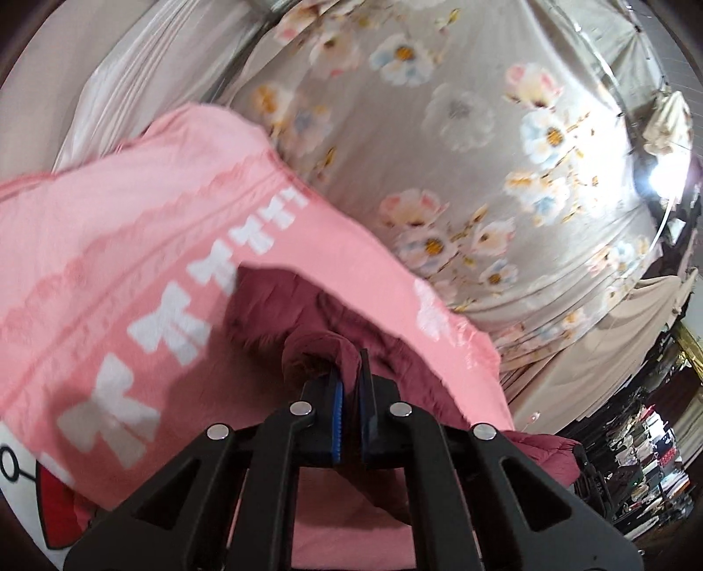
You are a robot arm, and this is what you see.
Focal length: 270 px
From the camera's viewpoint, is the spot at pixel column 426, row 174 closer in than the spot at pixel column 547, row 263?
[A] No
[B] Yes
[B] Yes
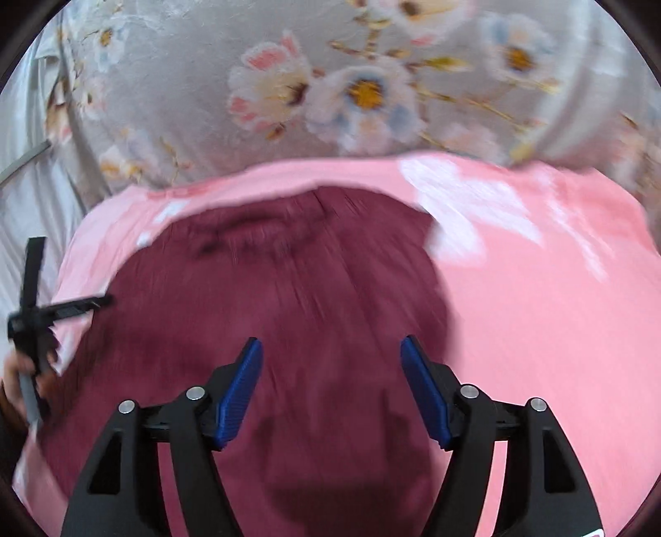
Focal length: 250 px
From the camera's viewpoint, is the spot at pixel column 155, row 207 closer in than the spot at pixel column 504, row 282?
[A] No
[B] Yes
[A] No
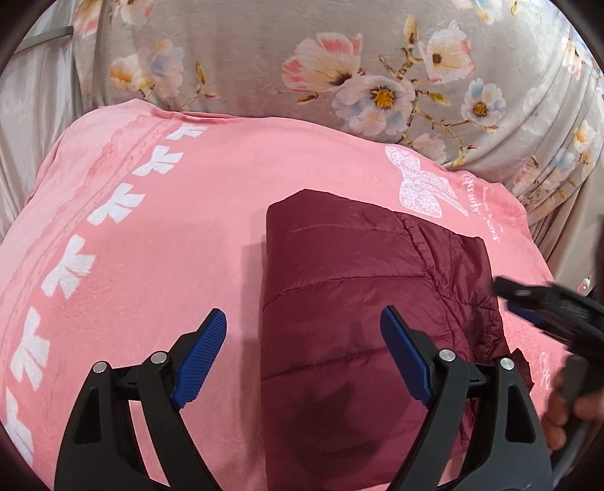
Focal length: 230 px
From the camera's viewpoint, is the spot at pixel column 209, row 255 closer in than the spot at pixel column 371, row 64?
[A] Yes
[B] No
[A] Yes
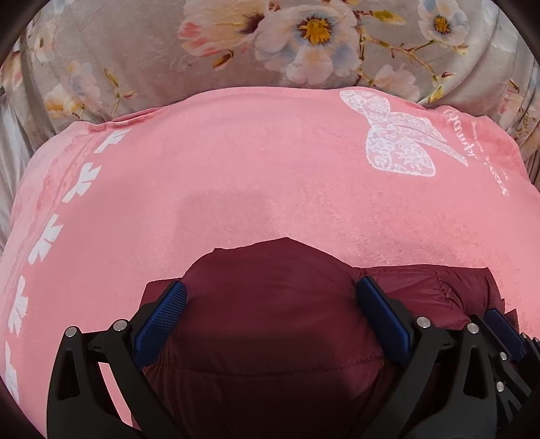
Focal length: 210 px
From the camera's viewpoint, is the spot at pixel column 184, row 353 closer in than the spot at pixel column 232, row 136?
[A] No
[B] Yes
[B] Yes
